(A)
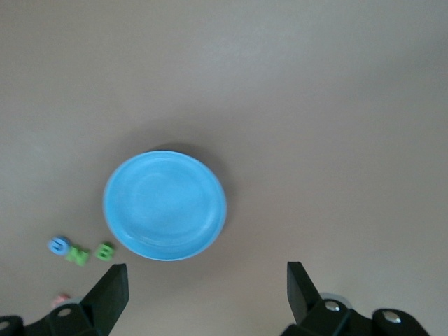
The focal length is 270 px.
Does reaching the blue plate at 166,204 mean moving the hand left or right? left
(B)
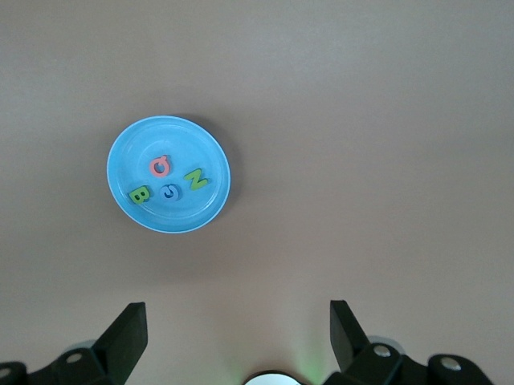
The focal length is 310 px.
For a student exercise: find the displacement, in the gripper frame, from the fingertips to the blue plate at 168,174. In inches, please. 5.4 to the left, then 2.0 up, then 14.3 forward
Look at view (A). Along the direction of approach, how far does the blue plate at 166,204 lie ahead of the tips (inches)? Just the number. 11.9
